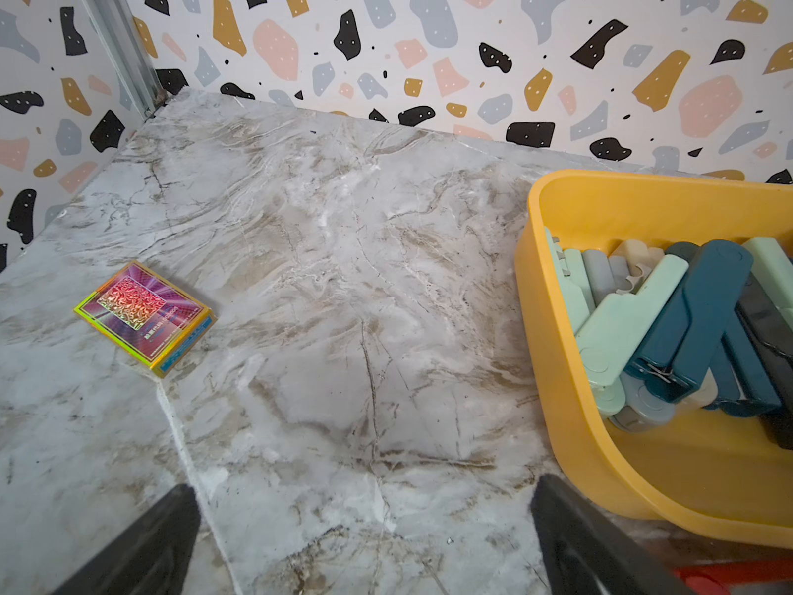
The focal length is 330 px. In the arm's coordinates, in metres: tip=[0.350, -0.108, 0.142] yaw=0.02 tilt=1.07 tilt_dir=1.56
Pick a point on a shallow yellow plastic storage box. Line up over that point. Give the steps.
Shallow yellow plastic storage box: at (703, 472)
Where the gripper would land: (347, 527)
Error right in the picture: about 0.239 m
Error up in the picture: about 0.028 m
Picture right, in the arm's axes = (cos(yaw), sin(yaw)) = (cos(0.02), sin(0.02)) = (1.000, 0.020)
Picture up, in the arm's axes = (-sin(yaw), cos(yaw)) = (-0.020, 1.000)
Move = error right * picture right + error up * picture up = 0.239 * (1.000, 0.020) + 0.028 * (-0.020, 1.000) = (0.238, 0.033) m
New position = tip + move = (0.350, -0.108) + (0.238, 0.033) = (0.588, -0.075) m
Distance to move = sqrt(0.238^2 + 0.033^2) = 0.240 m
Lined up to begin with (within 0.02 m)? 0.240 >= 0.02, so no
